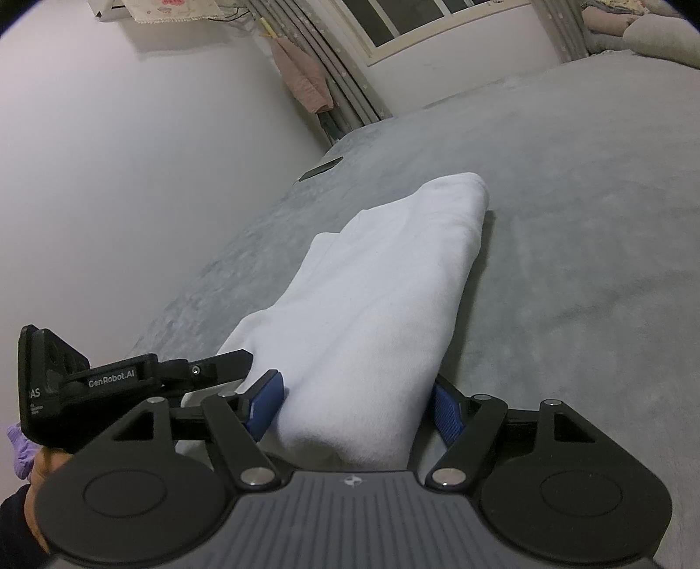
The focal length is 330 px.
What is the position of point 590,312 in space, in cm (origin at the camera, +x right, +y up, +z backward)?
(12.0, -0.3, -13.5)

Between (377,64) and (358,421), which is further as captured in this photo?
(377,64)

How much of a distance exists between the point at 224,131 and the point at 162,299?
1.088 m

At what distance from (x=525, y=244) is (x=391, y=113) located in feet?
8.045

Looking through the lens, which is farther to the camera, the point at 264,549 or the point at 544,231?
the point at 544,231

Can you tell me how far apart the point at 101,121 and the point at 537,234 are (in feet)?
5.908

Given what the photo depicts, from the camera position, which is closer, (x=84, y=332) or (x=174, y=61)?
(x=84, y=332)

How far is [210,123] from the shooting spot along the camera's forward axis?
1.589 meters

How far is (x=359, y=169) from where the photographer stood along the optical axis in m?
0.709

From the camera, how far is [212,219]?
1581 millimetres

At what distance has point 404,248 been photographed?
18.8 cm

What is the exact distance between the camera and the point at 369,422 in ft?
0.361

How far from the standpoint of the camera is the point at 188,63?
1441mm

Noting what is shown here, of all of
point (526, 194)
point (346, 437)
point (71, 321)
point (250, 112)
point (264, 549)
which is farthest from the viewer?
point (250, 112)

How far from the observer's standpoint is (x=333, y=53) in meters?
1.881

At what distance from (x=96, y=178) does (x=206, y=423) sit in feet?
5.234

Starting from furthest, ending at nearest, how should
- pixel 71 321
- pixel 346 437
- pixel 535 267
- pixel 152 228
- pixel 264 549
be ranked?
1. pixel 152 228
2. pixel 71 321
3. pixel 535 267
4. pixel 346 437
5. pixel 264 549

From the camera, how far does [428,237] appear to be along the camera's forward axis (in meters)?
0.181

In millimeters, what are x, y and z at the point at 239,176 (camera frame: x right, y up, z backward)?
(-662, 764, -1745)

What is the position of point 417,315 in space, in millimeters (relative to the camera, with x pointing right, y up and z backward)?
(28, -4, -138)

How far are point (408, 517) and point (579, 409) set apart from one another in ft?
0.331

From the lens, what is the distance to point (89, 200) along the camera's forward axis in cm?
103.0

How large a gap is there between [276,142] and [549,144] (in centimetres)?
209.4
